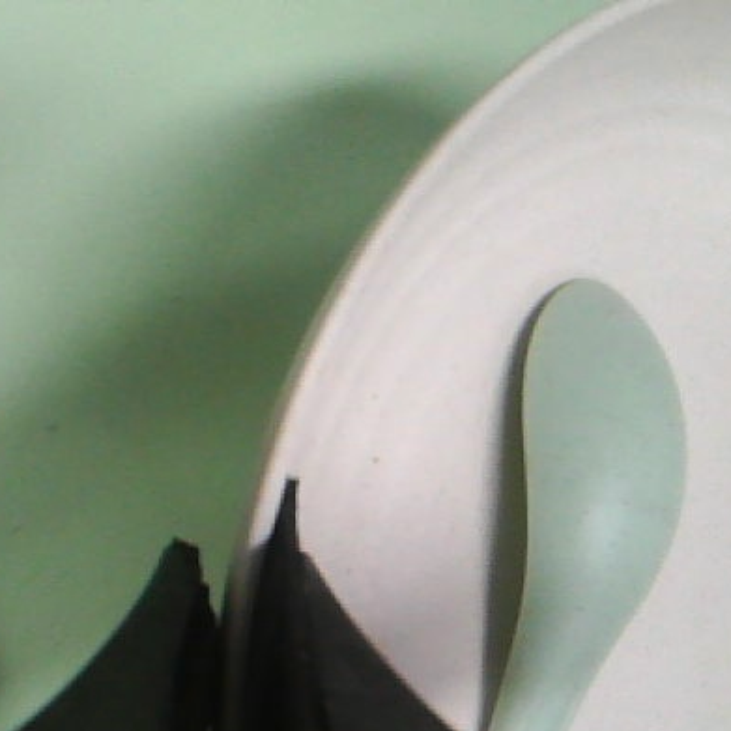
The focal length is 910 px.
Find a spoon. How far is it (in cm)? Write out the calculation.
Location: (604, 429)
Edges: (573, 715), (618, 294)
Size in pixels = √((618 − 573)² + (715 − 294)²) = 423 px
True size ≈ 8.4 cm
Distance = focal length × true size ÷ size in pixels = 910 × 8.4 ÷ 423 = 18.1 cm
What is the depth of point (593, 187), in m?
0.171
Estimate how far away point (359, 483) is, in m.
0.148
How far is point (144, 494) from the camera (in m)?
0.212
